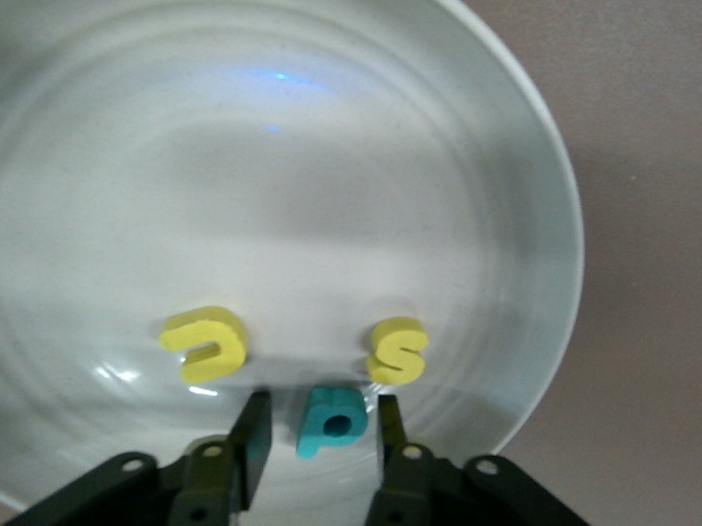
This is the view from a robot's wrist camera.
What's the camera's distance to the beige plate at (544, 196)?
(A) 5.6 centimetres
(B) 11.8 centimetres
(B)
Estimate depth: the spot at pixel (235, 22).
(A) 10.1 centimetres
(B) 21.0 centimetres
(A)
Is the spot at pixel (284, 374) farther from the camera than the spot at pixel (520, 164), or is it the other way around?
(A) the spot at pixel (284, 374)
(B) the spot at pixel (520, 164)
(A)
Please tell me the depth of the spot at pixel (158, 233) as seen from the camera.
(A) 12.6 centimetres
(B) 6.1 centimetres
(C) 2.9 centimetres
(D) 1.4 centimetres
(A)
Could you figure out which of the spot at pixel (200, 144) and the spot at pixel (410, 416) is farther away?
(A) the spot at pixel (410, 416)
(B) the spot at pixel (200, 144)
(A)
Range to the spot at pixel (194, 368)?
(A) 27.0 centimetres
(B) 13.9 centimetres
(B)
